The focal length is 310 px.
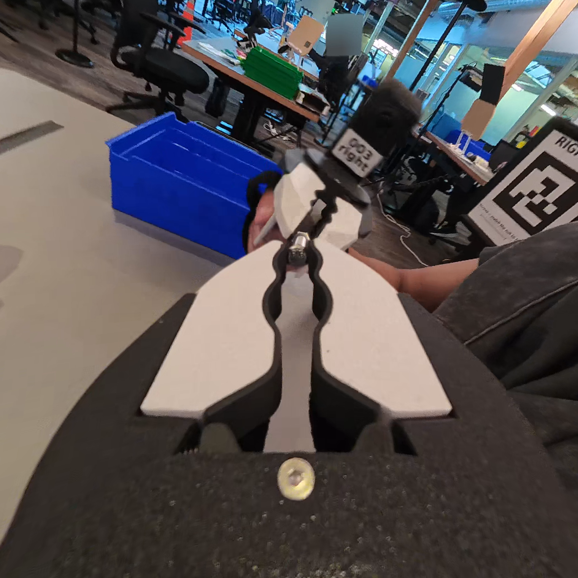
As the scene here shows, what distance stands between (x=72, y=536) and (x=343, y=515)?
38 mm

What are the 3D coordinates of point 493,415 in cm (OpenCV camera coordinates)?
(4.2, 2.5, 6.2)

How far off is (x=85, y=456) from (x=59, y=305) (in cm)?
33.8

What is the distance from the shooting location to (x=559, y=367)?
0.333 m

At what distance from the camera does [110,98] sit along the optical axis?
2.239 meters

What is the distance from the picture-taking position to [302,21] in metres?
2.116

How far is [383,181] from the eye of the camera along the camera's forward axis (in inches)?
136.55

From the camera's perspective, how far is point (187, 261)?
452 mm

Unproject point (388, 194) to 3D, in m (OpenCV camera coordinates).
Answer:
(1.240, -1.191, 3.614)

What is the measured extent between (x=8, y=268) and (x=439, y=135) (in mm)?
3586

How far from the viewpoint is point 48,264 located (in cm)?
35.8

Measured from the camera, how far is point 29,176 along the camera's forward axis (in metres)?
0.432

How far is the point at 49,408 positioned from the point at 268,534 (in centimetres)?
30.4

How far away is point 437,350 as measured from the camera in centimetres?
7.6

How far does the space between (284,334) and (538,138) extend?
79.1cm

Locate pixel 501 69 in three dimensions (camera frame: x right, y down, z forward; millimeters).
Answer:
(1384, -1432, 1806)

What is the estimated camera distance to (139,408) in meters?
0.067
